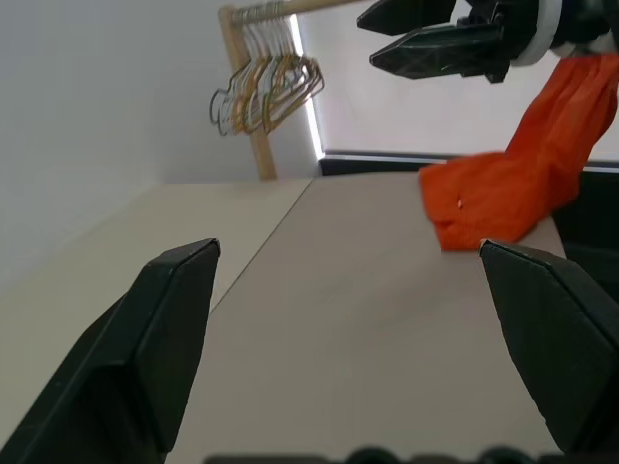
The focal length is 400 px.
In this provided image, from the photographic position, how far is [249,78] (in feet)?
2.599

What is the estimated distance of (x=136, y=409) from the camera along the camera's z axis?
0.064 metres

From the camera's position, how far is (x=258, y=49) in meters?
0.790

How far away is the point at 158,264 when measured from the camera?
7.9 cm

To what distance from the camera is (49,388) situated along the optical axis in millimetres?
59

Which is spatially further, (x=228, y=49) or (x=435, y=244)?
(x=228, y=49)

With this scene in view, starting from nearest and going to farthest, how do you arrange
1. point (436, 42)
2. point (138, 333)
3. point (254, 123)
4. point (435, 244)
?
1. point (138, 333)
2. point (436, 42)
3. point (435, 244)
4. point (254, 123)

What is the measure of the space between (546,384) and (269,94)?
75.6cm

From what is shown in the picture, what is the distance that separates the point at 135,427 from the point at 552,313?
0.256ft

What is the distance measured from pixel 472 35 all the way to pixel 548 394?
0.723ft

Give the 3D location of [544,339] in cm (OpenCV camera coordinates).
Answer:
(4.6, 2.1, 7.7)

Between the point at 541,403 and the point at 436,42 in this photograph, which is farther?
the point at 436,42

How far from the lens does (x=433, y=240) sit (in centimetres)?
51.4

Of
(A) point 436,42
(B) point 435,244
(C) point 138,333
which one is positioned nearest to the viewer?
(C) point 138,333

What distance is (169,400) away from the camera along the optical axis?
70 mm

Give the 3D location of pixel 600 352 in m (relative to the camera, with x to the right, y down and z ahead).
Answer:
(0.047, 0.020, 0.063)

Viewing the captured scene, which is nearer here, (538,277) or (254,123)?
(538,277)

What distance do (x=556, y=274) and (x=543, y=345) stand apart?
0.047 ft

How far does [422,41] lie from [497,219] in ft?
1.102

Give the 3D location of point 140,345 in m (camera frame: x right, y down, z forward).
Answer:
(-0.026, 0.018, 0.062)

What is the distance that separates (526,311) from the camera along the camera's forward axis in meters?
0.083

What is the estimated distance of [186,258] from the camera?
8.2 centimetres
